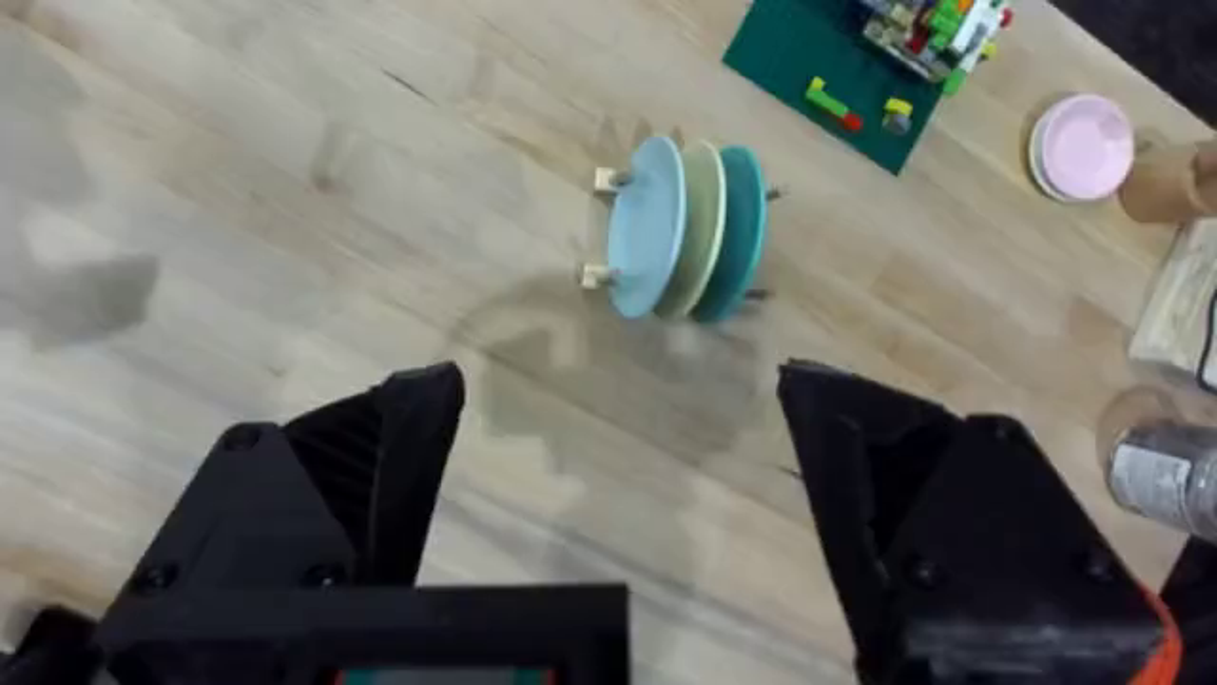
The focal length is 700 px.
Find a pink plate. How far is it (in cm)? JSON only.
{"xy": [1081, 147], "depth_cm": 54.3}
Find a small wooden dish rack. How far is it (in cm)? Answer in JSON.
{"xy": [594, 280], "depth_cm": 47.9}
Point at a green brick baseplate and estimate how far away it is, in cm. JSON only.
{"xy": [835, 86], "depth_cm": 51.4}
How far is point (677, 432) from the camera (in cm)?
51.5
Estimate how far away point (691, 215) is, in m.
0.40
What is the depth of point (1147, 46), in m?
1.62
